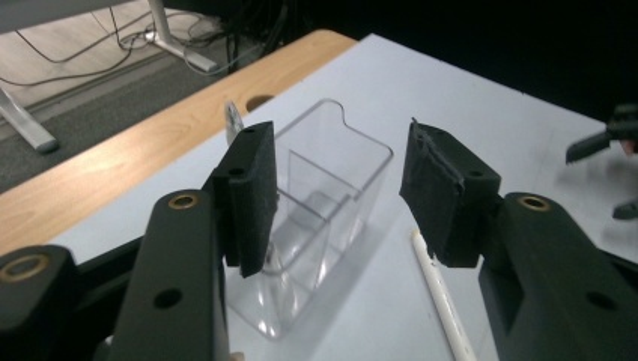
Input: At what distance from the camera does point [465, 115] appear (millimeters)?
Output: ~413 millimeters
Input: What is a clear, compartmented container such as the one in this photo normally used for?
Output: Holding and organizing small items
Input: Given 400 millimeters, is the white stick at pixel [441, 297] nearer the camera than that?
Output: yep
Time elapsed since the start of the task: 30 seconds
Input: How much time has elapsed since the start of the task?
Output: The elapsed time since the start of the task is 30 seconds.
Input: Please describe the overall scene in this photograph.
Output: The photograph looks past two black gripper fingers toward a white surface on which a clear plastic container with compartments and a slender white stick are placed. A wooden edge runs along the left side of the surface, and cables and metal furniture legs are visible on the floor beyond it. Part of another dark, pronged object appears at the right edge.
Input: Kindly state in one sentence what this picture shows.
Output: The picture shows a black gripper positioned over a white surface that holds a transparent compartmented container and a white stick.
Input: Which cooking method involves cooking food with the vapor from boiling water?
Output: Steaming
